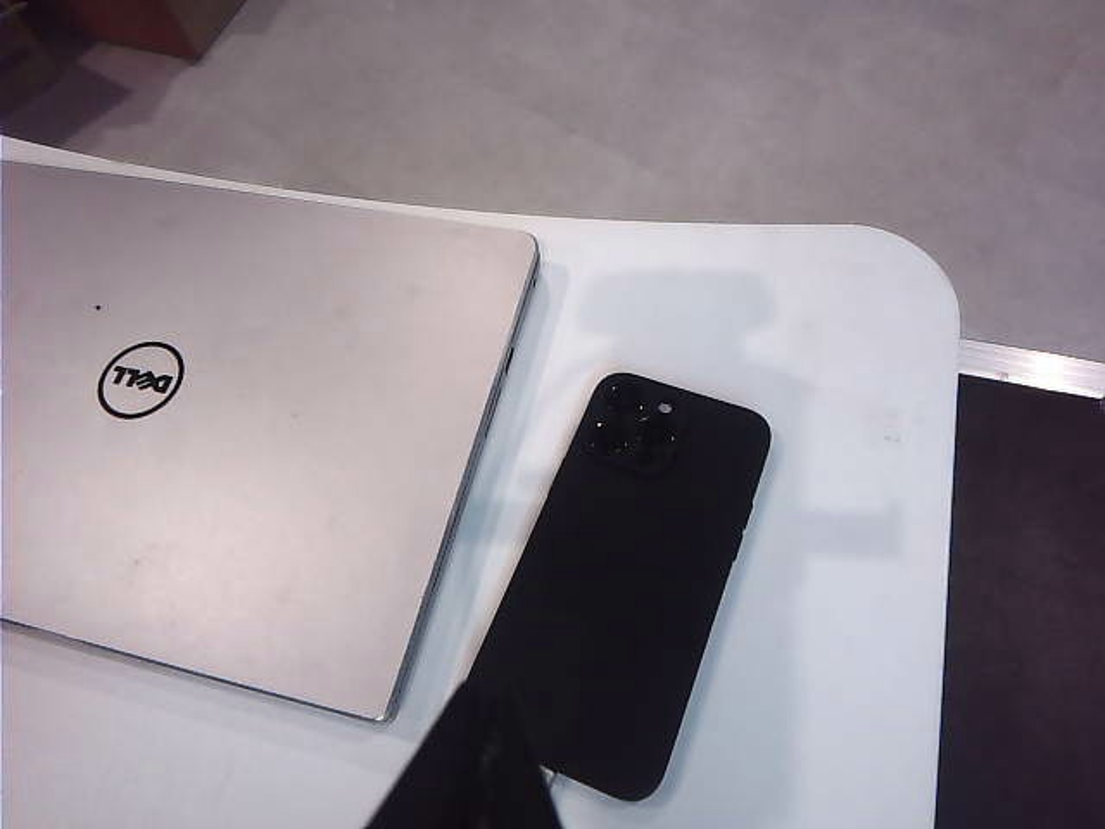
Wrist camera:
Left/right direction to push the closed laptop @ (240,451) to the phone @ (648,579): right.
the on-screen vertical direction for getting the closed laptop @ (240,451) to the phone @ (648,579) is down
